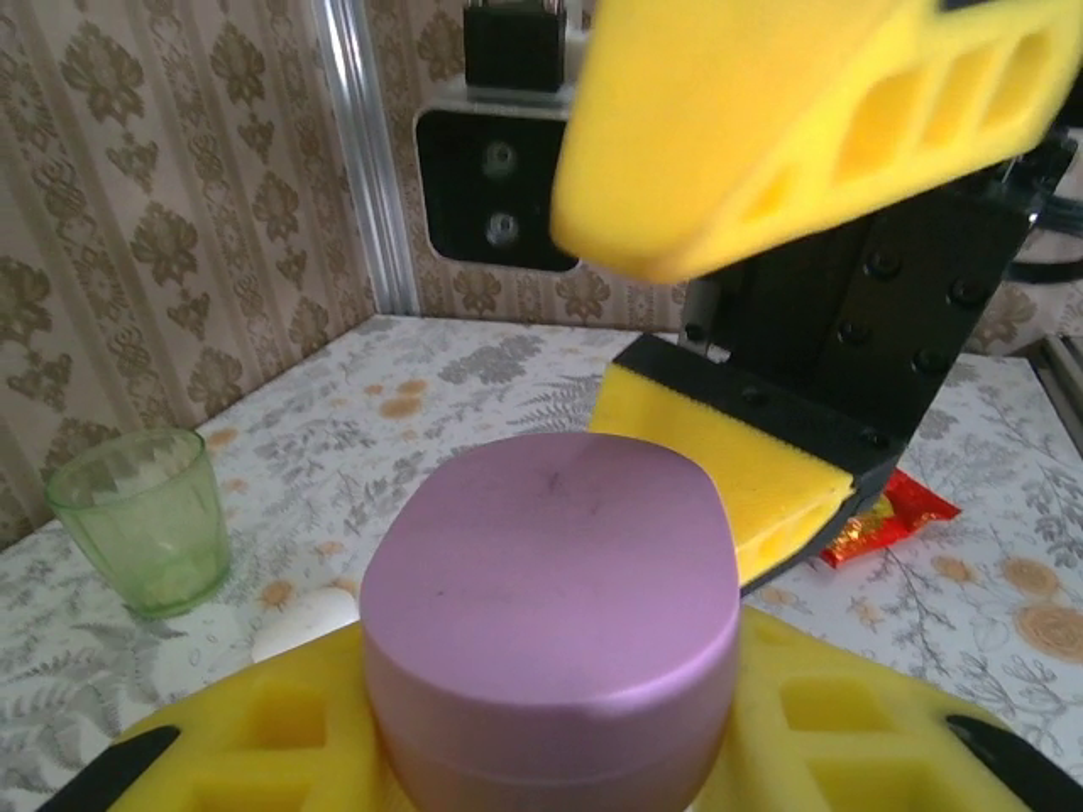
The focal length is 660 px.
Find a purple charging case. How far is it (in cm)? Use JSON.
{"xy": [550, 591], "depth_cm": 6.1}
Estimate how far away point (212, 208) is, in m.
0.62
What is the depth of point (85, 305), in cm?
52.0
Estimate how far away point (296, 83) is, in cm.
70.0
